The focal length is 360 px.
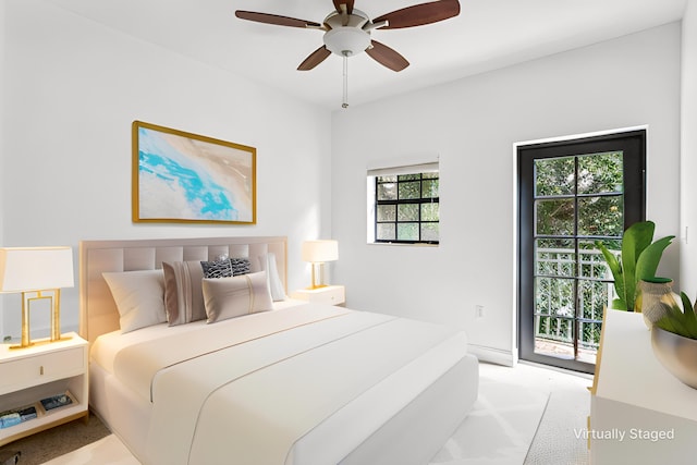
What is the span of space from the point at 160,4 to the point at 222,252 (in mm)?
1918

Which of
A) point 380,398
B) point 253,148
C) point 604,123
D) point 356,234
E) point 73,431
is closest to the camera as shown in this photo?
point 380,398

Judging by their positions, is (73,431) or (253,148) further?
(253,148)

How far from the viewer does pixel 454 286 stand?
11.8 feet

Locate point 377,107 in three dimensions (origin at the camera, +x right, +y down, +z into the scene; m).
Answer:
(0.34, -1.46, 4.17)

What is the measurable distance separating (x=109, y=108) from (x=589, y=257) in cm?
404

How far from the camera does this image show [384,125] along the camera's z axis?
411 centimetres

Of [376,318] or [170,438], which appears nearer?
[170,438]

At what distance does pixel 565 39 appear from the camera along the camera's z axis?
9.18 ft

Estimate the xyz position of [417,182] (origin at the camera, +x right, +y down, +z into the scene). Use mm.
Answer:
(782, -567, 4051)

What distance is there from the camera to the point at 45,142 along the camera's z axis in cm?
239

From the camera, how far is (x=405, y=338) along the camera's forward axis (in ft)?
7.19

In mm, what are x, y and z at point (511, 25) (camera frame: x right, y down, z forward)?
(1184, -1504, 2604)

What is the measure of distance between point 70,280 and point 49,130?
1056 mm

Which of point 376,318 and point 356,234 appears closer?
point 376,318

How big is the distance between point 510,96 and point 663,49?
3.47ft

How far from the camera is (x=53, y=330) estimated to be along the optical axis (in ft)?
7.35

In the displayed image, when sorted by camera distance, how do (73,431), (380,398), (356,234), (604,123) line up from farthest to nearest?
(356,234), (604,123), (73,431), (380,398)

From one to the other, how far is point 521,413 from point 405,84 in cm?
310

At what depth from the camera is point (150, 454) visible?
1.67m

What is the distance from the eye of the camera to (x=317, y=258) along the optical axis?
3854mm

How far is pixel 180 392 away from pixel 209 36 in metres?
2.56

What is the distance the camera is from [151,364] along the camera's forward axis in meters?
1.84
